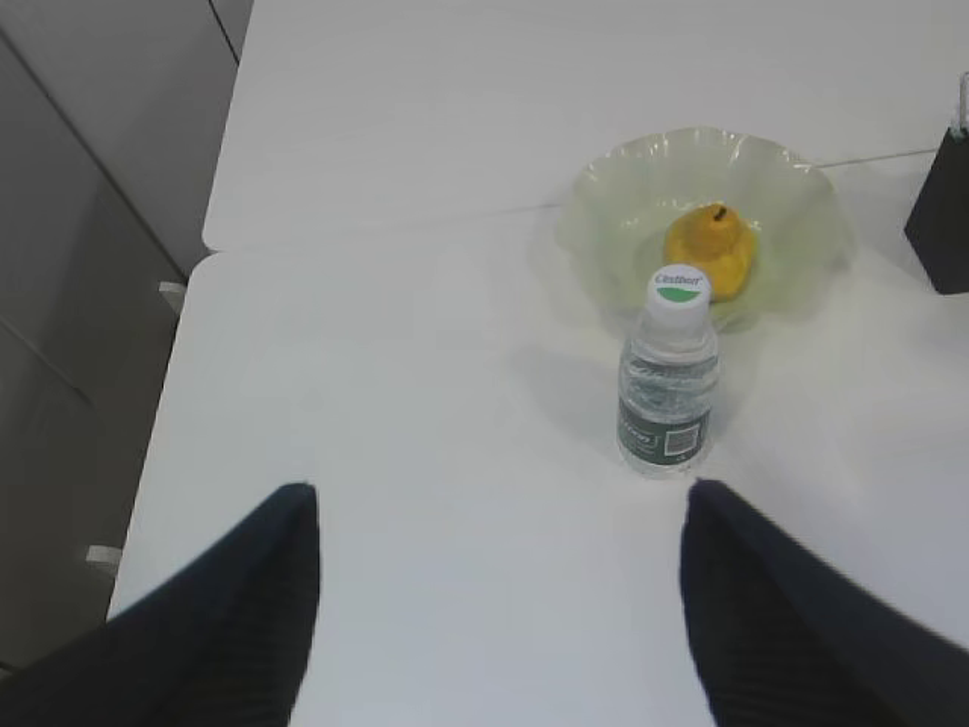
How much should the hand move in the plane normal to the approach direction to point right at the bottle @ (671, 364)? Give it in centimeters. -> right 9.9cm, down 8.8cm
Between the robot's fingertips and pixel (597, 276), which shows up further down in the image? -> the robot's fingertips
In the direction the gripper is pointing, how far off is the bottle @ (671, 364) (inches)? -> 11.0in
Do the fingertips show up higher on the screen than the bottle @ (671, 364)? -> no
